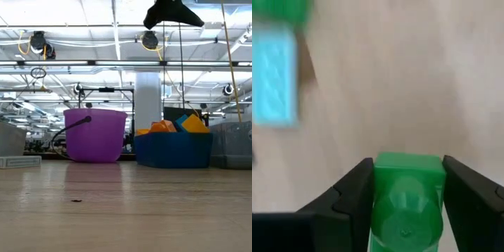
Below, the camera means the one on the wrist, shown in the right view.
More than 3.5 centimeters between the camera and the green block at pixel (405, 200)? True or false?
True

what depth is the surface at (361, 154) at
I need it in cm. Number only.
16.7

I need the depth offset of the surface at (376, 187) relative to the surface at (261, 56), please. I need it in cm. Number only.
-7.4

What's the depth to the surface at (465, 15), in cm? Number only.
14.4

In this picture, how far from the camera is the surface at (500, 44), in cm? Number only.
14.1

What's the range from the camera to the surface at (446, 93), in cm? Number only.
15.1

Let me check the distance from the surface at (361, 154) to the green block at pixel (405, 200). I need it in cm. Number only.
9.3

